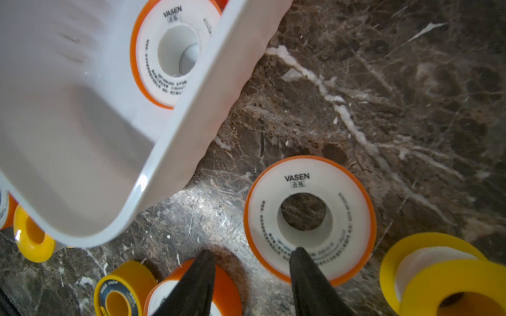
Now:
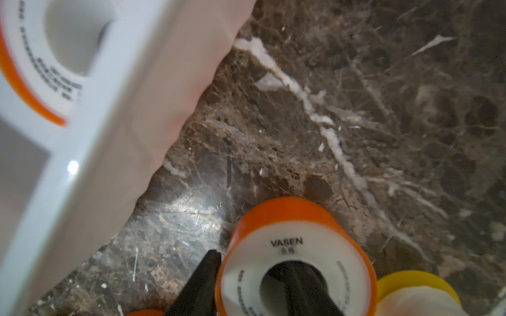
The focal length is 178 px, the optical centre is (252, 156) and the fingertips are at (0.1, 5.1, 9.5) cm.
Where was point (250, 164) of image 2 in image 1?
[278, 138]
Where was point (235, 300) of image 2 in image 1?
[258, 227]
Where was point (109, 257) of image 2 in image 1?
[174, 213]
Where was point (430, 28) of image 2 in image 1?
[421, 19]
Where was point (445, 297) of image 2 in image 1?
[467, 254]
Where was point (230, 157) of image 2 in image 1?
[263, 132]
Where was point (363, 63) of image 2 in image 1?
[366, 53]
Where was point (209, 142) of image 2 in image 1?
[248, 122]
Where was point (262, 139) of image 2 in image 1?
[287, 117]
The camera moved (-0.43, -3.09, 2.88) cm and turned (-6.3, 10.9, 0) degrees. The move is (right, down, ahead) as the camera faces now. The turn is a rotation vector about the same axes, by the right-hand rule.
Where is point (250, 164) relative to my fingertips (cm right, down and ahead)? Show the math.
Match in image 1: (278, 138)
Lens distortion: small
With the camera's turn undone = (278, 138) rotated by (6.3, -10.9, 0) degrees = (244, 118)
Disparity in y = 118 − 164 = -46 px
Pixels from centre = 118 − 156 = -38 px
Depth = (focal length × move down − pixels from centre × move ahead) ÷ disparity = (178 × (-3.09) − (-38) × 2.88) ÷ (-46) = (-550.02 − (-109.44)) ÷ (-46) = -440.58 ÷ (-46) = 9.6 cm
Right of the camera = (x − centre x) × depth ÷ focal length = (250 − 252) × 9.6 ÷ 178 = -0.1 cm
Down from the camera = (y − centre y) × depth ÷ focal length = (164 − 156) × 9.6 ÷ 178 = 0.4 cm
From the fingertips = (right, down, depth) − fingertips = (-0.1, 0.4, 9.6) − (0.1, 5.1, 9.5) = (-0.2, -4.7, 0.1) cm
Would the fingertips close on that exact spot? no
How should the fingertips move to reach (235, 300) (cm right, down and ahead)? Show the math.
Match in image 1: (258, 227)
Lens distortion: small
With the camera's turn undone = (258, 227) rotated by (6.3, -10.9, 0) degrees = (224, 206)
Disparity in y = 206 − 300 = -94 px
Pixels from centre = 206 − 156 = 50 px
Depth = (focal length × move down − pixels from centre × move ahead) ÷ disparity = (178 × (-3.09) − 50 × 2.88) ÷ (-94) = (-550.02 − 144) ÷ (-94) = -694.02 ÷ (-94) = 7.4 cm
Right of the camera ≈ -0.7 cm
Down from the camera ≈ 5.6 cm
From the fingertips = (right, down, depth) − fingertips = (-0.7, 5.6, 7.4) − (0.1, 5.1, 9.5) = (-0.8, 0.5, -2.1) cm
Would the fingertips close on that exact spot? yes
